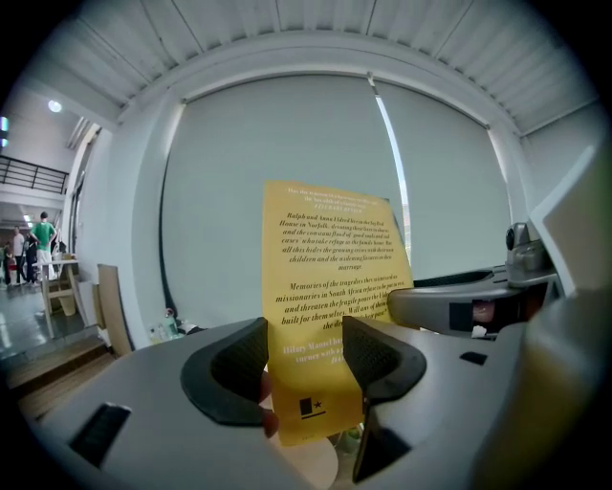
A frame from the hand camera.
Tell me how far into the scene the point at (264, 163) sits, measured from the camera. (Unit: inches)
30.7
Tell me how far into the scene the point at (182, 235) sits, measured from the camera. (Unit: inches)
32.8
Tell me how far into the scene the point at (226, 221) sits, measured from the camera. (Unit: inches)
31.8
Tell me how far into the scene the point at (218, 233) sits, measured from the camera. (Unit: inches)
32.0
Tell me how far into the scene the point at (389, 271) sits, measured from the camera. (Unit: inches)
5.6
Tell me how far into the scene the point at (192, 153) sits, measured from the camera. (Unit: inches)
31.4
